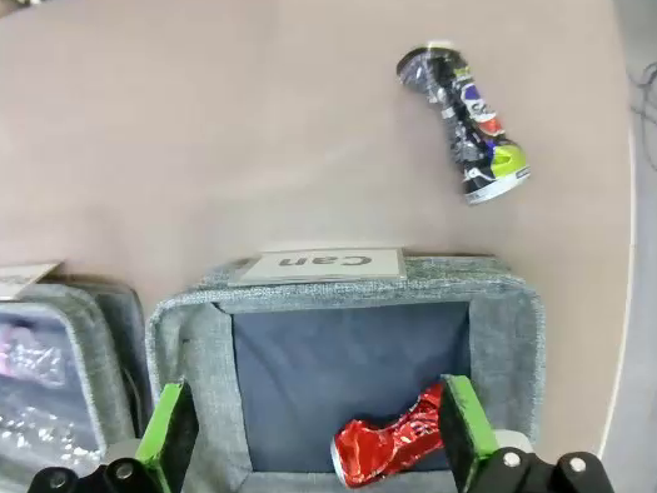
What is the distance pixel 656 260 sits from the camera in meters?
1.107

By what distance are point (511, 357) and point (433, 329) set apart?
6.9 centimetres

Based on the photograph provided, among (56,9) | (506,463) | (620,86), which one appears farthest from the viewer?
(56,9)

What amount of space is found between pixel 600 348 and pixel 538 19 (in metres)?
0.301

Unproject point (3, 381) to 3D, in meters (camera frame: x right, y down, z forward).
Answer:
(-0.385, 0.155, 0.421)

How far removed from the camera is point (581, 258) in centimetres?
35.4

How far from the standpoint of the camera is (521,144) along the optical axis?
0.354m

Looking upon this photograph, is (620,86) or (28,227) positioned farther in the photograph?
(28,227)

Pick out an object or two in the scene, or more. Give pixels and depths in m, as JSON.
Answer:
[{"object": "basket", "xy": [187, 340], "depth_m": 0.368}, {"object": "dark can", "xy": [464, 119], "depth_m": 0.317}, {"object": "red can", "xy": [387, 439], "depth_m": 0.344}]

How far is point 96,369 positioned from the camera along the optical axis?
0.331m

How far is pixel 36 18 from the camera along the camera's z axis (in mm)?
396

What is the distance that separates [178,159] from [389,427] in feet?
0.973

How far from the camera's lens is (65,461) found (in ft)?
1.385

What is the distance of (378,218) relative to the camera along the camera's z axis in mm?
373

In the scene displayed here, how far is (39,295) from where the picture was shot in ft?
1.141

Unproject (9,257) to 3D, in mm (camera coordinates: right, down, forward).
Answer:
(-359, 7, 421)

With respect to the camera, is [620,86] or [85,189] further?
[85,189]

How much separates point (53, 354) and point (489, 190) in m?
0.448
